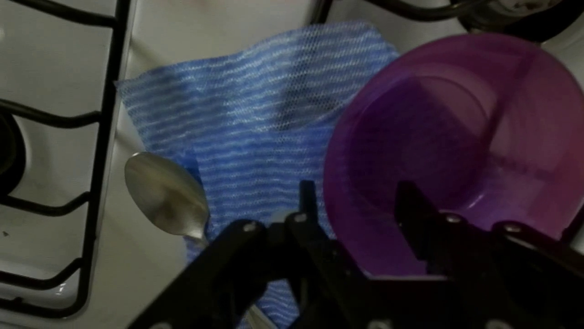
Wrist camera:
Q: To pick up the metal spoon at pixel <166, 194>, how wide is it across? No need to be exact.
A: 4 cm.
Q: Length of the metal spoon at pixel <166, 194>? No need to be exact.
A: 7 cm.
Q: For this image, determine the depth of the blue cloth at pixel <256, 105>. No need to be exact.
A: 20 cm.
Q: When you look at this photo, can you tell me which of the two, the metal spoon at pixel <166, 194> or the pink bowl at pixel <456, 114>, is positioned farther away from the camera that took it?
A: The metal spoon.
